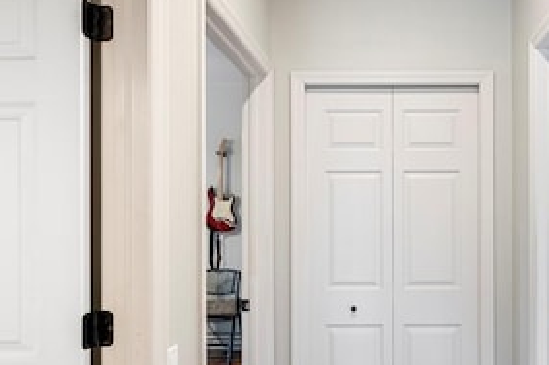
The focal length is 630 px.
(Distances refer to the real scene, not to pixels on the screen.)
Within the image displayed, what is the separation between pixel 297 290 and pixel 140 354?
1.55 m

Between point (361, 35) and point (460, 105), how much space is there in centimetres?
59

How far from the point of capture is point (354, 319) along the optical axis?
121 inches

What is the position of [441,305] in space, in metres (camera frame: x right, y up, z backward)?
(0.83, -0.61, -3.00)

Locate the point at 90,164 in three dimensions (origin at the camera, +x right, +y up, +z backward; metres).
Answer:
(-0.43, 0.04, -1.64)

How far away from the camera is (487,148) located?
293cm

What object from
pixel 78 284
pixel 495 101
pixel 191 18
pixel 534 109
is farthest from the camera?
pixel 495 101

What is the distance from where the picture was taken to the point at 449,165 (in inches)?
119

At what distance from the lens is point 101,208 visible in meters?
1.63

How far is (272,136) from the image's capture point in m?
3.07

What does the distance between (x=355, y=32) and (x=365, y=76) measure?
9.0 inches

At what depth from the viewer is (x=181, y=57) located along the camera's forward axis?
187 centimetres

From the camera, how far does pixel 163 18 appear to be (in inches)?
66.4

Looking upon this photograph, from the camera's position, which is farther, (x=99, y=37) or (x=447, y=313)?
(x=447, y=313)

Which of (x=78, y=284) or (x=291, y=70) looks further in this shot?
(x=291, y=70)

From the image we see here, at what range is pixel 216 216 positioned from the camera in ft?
19.4

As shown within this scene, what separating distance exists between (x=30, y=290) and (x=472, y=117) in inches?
85.2

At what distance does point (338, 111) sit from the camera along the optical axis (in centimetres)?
313

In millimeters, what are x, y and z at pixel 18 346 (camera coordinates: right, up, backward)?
(-599, -397, -1623)

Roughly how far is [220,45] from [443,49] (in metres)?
1.13

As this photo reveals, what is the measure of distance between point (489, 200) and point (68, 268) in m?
2.01

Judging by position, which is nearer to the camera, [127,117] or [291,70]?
[127,117]

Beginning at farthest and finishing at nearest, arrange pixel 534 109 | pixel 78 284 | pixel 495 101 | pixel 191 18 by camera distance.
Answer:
1. pixel 495 101
2. pixel 534 109
3. pixel 191 18
4. pixel 78 284
